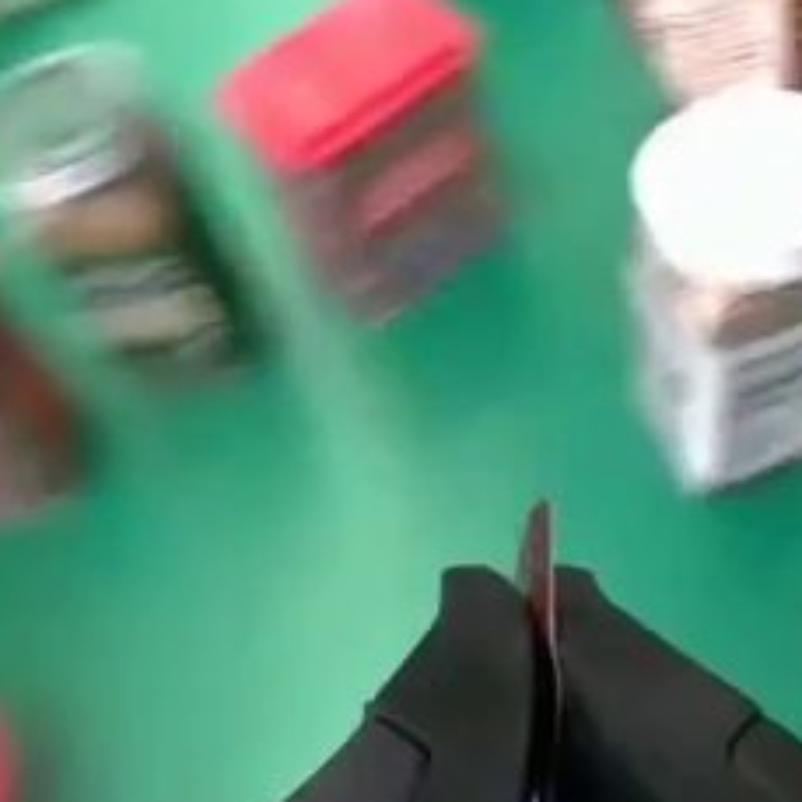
**Question:** To stop the lid @ (320, 89) from being pushed sideways into the white-capped jar @ (758, 169), which side of the lid @ (320, 89) should a stopper go on, left or right, as the camera sees it?
**Answer:** right

**Question:** Would turning the camera left swing it away from or toward the white-capped jar @ (758, 169)?
**Answer:** away from

